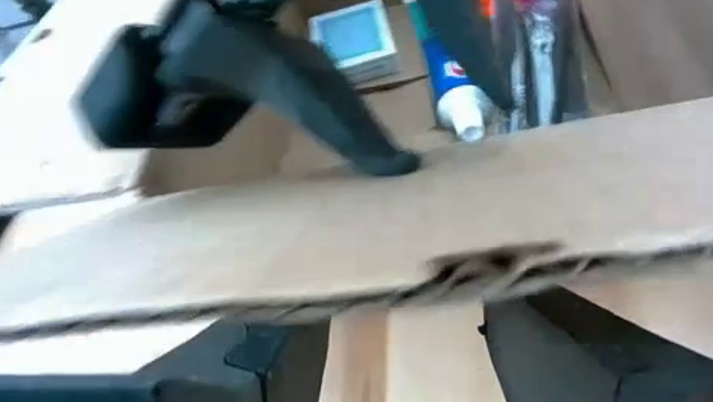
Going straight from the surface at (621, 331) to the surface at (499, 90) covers 8.2cm.
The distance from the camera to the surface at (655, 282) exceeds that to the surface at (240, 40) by 10.5cm.
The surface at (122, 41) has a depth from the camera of 16.3cm.
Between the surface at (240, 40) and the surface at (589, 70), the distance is 29.2cm.
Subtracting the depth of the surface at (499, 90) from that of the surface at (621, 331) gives -6.6cm.
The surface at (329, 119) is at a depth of 14.9cm.
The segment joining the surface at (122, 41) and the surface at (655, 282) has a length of 26.8cm.
